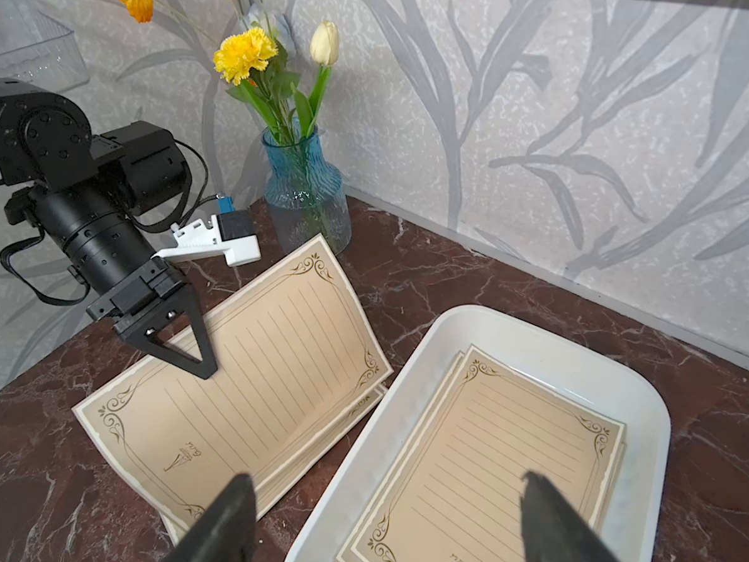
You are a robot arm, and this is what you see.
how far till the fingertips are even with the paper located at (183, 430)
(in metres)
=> 0.22 metres
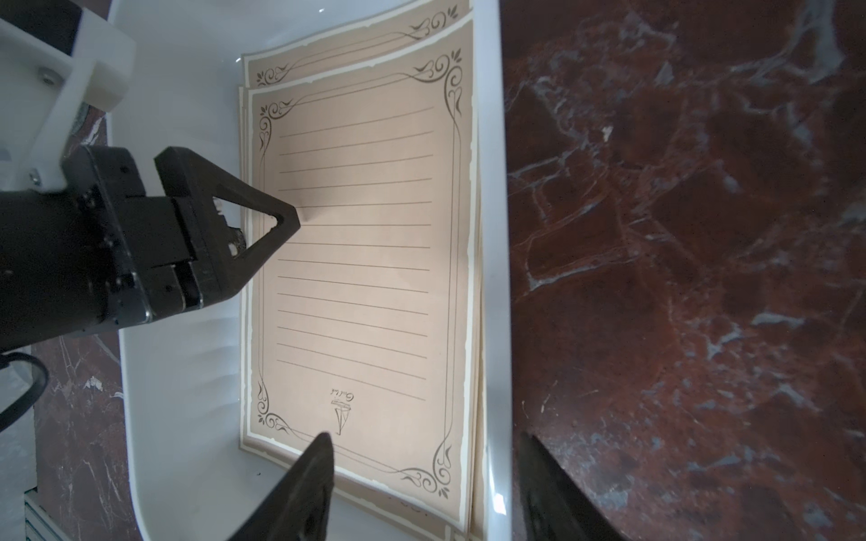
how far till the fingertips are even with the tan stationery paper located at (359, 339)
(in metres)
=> 0.10 metres
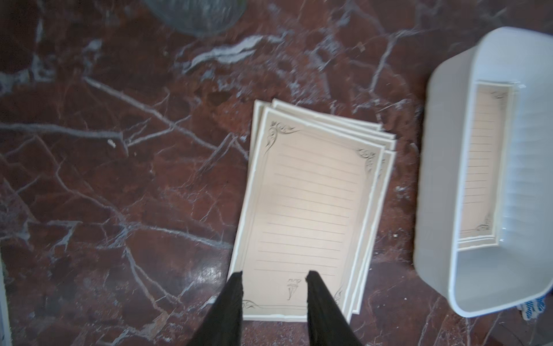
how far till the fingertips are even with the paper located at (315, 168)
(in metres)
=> 0.17 metres
